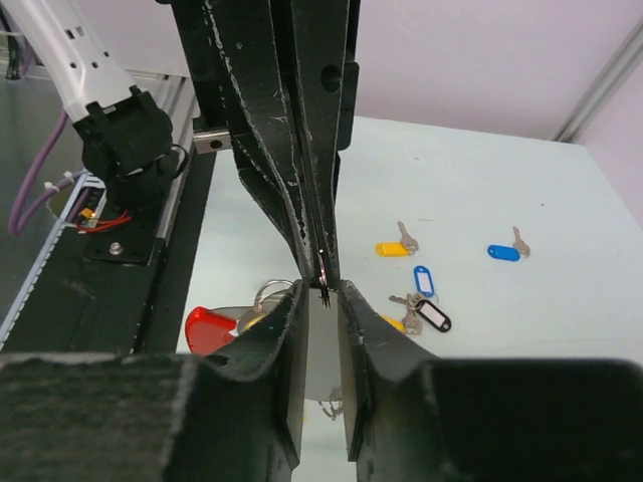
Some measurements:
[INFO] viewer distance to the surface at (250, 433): 5.8 cm
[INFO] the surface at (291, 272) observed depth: 48.4 cm
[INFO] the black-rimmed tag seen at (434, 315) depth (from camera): 47.0 cm
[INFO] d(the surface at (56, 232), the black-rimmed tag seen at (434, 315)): 46.0 cm
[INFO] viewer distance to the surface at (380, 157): 65.2 cm
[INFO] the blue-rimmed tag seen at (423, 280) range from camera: 50.5 cm
